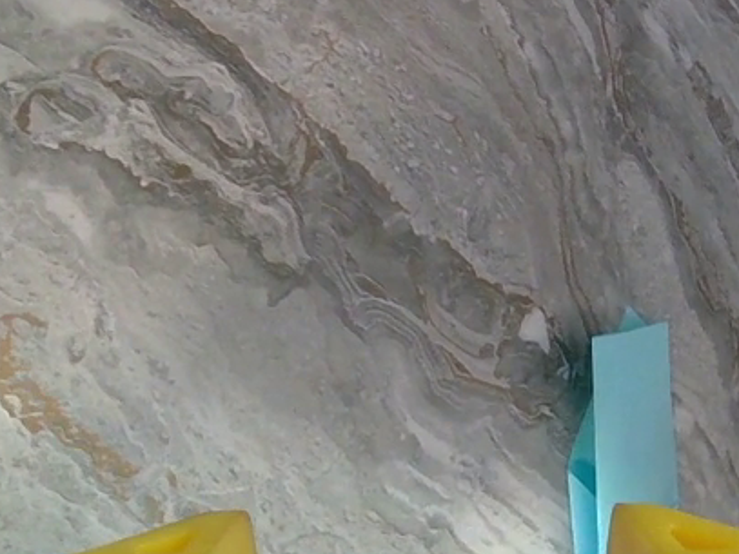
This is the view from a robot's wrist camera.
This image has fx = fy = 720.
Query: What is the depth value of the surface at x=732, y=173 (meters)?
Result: Roughly 0.459 m from the viewpoint.
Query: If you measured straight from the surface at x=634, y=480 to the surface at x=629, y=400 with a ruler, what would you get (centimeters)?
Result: approx 3.6 cm
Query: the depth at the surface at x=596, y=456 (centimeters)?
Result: 30.6 cm, roughly.
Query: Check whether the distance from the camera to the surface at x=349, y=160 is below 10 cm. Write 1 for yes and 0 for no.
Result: 0
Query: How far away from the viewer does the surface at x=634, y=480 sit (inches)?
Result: Maybe 12.5 in.
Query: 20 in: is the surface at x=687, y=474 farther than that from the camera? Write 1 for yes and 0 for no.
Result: 0
